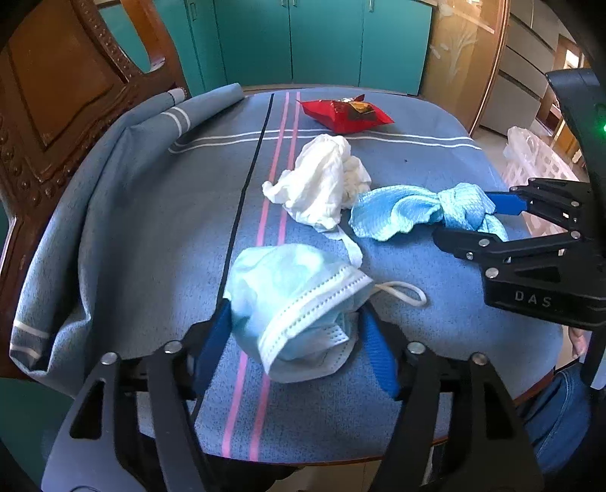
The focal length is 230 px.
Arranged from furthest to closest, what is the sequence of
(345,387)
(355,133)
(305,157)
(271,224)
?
(355,133)
(271,224)
(305,157)
(345,387)

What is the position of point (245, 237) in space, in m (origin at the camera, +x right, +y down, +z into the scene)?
(-0.033, -0.005, 0.159)

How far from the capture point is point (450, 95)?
845 mm

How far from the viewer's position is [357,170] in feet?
0.504

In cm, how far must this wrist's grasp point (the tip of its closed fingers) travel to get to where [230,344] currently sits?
4.3

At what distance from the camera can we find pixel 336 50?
100.6 cm

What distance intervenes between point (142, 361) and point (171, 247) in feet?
0.349

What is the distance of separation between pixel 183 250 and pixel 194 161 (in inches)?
4.24

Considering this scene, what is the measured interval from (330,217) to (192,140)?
19.9 centimetres

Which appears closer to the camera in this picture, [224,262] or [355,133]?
[224,262]

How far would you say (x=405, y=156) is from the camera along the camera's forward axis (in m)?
0.198

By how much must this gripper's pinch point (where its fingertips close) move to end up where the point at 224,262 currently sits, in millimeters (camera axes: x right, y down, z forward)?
(-45, -22, 18)

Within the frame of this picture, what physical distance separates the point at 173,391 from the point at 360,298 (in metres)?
0.082

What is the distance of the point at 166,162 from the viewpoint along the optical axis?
0.709 ft

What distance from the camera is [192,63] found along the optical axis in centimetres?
74.5

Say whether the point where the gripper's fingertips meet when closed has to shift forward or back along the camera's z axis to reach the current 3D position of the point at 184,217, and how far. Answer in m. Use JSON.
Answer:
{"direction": "forward", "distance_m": 0.042}

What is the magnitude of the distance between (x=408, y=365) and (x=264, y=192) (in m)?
0.117

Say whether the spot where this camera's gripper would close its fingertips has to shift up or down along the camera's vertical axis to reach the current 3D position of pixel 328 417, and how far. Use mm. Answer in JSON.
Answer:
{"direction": "down", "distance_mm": 52}

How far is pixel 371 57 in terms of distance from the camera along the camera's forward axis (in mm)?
1017

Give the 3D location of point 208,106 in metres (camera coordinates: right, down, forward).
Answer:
(-0.099, -0.161, 0.225)

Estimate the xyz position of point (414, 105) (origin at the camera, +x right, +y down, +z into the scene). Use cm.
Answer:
(16.6, -18.9, 24.6)

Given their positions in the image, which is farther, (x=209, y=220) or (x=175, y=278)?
(x=209, y=220)

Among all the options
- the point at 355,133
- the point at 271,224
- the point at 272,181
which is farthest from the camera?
the point at 355,133

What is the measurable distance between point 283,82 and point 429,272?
5.008ft

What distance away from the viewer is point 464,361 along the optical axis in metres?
0.062

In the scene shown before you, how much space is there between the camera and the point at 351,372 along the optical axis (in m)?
0.106
